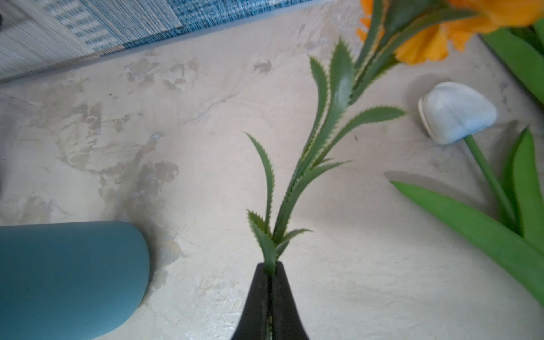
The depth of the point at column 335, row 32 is 0.210 meters.
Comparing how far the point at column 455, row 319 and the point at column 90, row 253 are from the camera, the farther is the point at column 90, row 253.
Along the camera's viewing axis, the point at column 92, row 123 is 0.297 meters out.
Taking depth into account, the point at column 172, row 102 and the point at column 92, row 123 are 0.151 meters apart.
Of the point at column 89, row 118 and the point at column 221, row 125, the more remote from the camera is the point at column 89, row 118.
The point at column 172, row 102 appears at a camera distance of 0.256 meters.
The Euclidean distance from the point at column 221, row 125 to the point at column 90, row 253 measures 0.159 meters.
